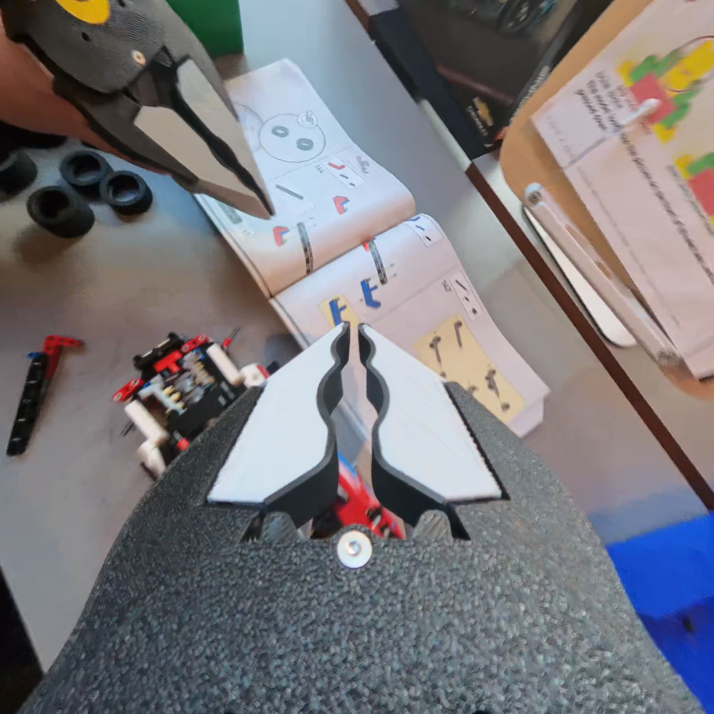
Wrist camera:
Quick one: depth of the spot at (612,321)? Reply in plain English.
=> Maybe 35.7 centimeters.
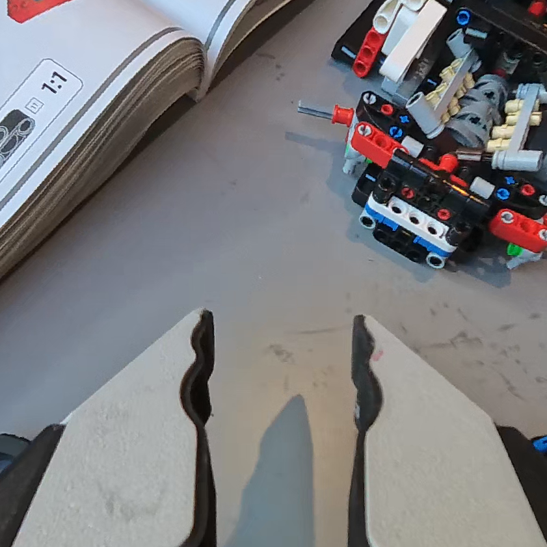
Quick one: depth of the spot at (36,12)? Reply in plain English.
=> Maybe 19.9 centimeters.
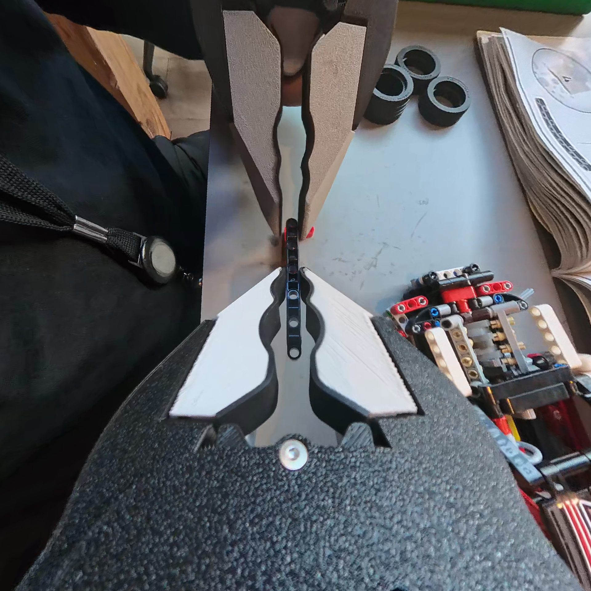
Quick one: depth of the spot at (511,220)? Reply in plain English.
=> Maybe 21.7 centimeters.
